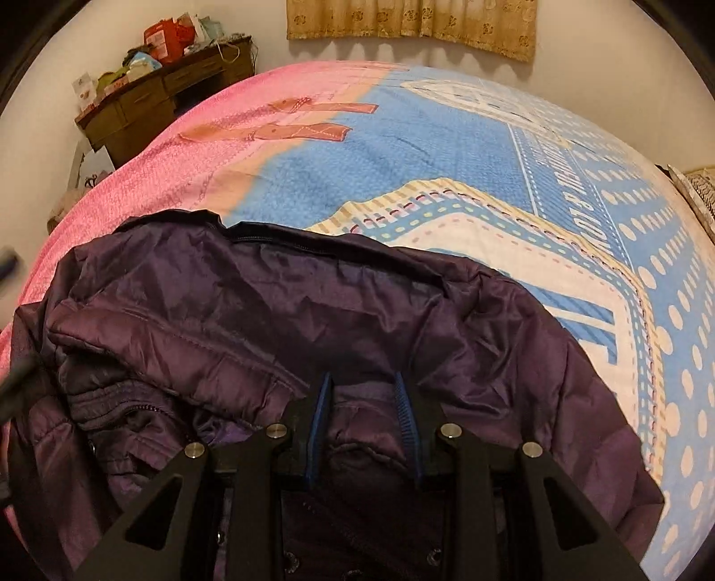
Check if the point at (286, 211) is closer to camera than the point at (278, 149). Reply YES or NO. YES
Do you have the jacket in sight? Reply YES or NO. YES
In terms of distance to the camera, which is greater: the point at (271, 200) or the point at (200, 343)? the point at (271, 200)
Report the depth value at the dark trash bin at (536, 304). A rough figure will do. no dark trash bin in view
